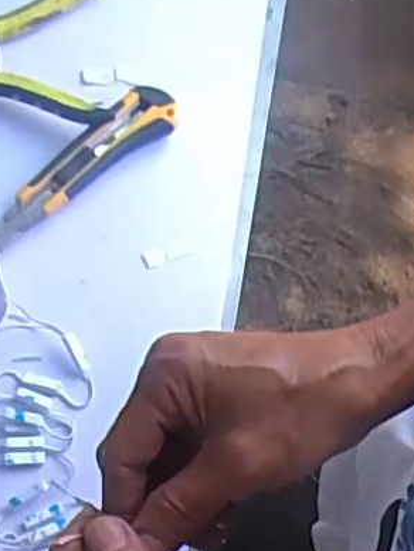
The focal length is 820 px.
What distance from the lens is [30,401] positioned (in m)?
0.53

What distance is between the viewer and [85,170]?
60.3cm

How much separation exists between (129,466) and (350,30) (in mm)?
1581

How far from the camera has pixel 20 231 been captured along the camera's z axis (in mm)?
591

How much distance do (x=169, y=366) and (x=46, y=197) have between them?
1.044ft

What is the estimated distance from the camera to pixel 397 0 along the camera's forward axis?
1778 mm

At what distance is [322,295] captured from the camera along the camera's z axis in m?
1.48

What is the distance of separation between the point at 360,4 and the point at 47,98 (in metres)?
1.31

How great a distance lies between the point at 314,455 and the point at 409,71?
1.52 m

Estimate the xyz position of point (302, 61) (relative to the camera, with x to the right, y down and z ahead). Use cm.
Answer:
(19.0, -42.0, 171.7)

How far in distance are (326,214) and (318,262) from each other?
0.10 m

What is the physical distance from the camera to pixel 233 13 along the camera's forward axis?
0.73m

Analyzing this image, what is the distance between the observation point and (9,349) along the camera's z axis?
0.56 meters

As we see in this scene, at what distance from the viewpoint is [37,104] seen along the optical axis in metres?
0.63

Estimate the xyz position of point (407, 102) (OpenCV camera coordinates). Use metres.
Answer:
(0.393, -0.332, 1.681)

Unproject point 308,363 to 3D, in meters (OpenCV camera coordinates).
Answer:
(0.039, 0.034, 0.310)

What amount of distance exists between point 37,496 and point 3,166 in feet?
0.84

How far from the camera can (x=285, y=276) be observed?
1.49 m
